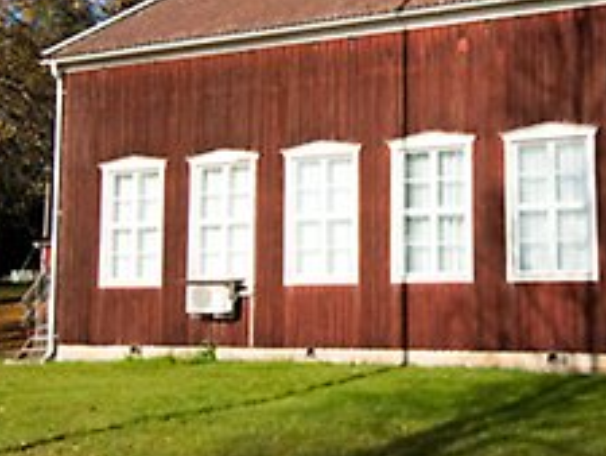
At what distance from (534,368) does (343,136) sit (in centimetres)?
511

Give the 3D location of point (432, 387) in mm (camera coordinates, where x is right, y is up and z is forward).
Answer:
(1725, -2112, 13214)

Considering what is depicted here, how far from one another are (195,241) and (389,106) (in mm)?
4521

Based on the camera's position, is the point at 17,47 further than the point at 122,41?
Yes

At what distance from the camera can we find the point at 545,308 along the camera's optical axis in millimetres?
14530

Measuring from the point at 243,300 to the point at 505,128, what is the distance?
5586 mm

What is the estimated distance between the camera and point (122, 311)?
19448 mm

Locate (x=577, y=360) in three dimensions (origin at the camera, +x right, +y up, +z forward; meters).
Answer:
(3.99, -1.94, 14.13)

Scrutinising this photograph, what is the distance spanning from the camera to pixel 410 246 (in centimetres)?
1602

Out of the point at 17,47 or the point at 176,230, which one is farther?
the point at 17,47

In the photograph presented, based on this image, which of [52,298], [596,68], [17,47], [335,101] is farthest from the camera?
[17,47]

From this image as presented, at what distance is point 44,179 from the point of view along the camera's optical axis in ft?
95.1

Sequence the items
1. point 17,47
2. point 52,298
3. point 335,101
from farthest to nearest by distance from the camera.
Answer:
point 17,47
point 52,298
point 335,101

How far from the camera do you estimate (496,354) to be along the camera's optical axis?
14926mm

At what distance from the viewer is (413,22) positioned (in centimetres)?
1615

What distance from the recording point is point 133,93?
1965 cm

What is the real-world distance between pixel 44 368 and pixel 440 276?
716cm

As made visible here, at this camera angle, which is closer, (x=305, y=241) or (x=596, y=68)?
(x=596, y=68)

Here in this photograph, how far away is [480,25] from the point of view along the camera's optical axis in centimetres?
1548

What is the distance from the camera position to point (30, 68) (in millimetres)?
25143

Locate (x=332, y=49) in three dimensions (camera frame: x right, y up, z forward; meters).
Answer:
(0.53, 3.04, 17.14)

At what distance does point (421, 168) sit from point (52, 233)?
27.9ft

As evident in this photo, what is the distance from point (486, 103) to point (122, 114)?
7.56 m
